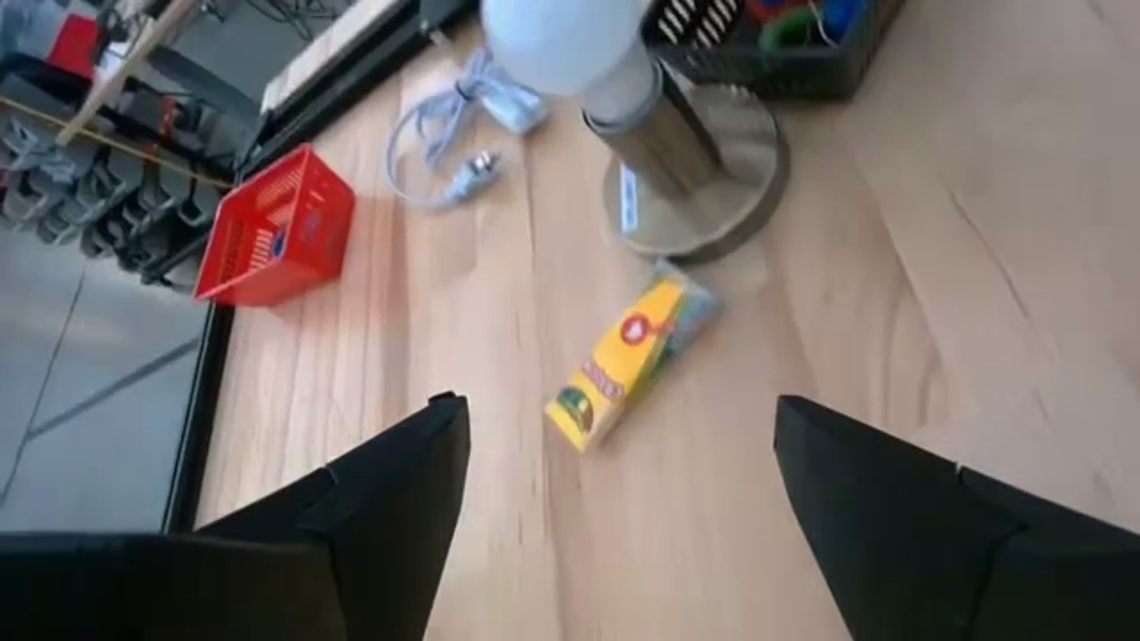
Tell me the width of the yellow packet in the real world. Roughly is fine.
31 millimeters
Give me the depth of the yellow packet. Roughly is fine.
272 millimeters
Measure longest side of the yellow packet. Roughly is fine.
95 millimeters
